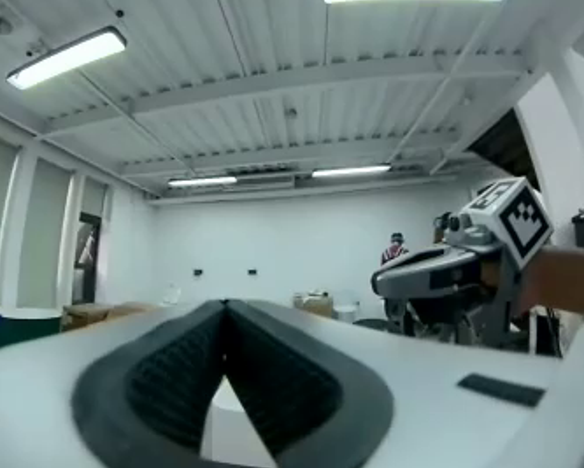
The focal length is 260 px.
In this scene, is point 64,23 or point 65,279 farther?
point 65,279

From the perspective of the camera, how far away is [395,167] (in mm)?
4716

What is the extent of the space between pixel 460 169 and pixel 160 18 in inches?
206.39

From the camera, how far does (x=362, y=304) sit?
4.96 meters

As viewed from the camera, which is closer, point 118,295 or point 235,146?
point 235,146

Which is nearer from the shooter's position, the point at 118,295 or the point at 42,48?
the point at 42,48

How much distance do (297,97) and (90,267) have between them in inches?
164.55

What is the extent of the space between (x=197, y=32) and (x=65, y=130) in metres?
2.08

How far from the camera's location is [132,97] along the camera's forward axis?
6.820ft

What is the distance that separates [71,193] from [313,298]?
13.419 ft

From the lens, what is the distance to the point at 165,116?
255.8 cm

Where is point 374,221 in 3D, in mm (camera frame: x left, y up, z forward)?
(-1494, 194, 4957)

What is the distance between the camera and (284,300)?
498.9 cm

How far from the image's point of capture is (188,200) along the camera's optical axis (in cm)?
470.9

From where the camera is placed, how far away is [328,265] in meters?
4.94

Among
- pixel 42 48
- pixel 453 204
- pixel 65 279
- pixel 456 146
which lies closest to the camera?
pixel 42 48

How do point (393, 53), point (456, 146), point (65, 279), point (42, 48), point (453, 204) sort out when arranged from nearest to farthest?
point (42, 48), point (393, 53), point (65, 279), point (456, 146), point (453, 204)

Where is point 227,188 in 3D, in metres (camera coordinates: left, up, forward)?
(1.162, 0.815, 4.690)

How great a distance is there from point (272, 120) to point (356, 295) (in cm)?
340.6

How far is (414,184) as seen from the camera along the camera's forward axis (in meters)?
4.98

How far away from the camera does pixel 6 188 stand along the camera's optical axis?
1949 millimetres

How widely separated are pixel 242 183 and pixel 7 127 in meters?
3.75

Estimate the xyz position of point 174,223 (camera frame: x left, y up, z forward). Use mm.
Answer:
(2294, 150, 4923)
